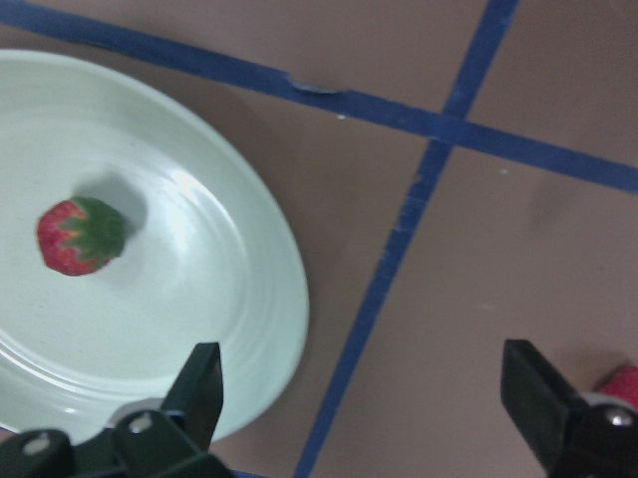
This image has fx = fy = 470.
[request] Is the small red strawberry at (81, 231) within a radius of 20 centimeters around the gripper fingertips? True or false?
[reply] True.
[request] Looking down the gripper's axis, how far ahead of the tips is the plate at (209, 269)? Tell me briefly.
[reply] Approximately 5.1 centimeters.
[request] Quick one: lateral offset from the jaws to the plate? Tell me briefly.
[reply] Close to 6.5 centimeters to the left.
